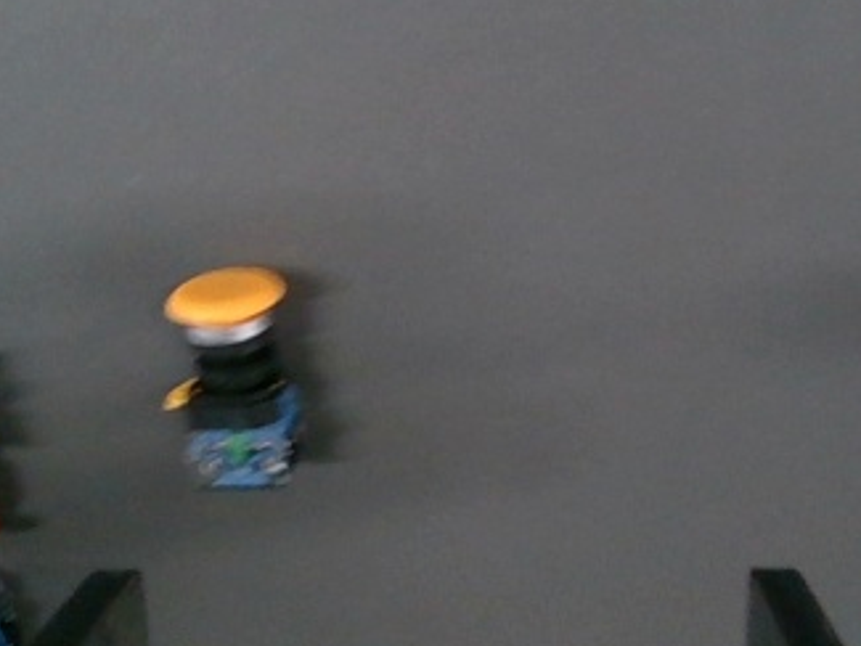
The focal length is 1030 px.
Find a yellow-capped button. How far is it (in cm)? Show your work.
Position in the image: (231, 295)
Edge pixels: (170, 297), (282, 297)
Size in pixels = 282 − 170 = 112 px
Actual size ≈ 3.9 cm
Distance from the camera = focal length × actual size / size in pixels = 1030 × 3.9 / 112 = 35.9 cm
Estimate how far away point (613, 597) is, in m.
0.413
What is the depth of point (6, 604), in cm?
43.0
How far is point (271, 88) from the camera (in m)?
0.361
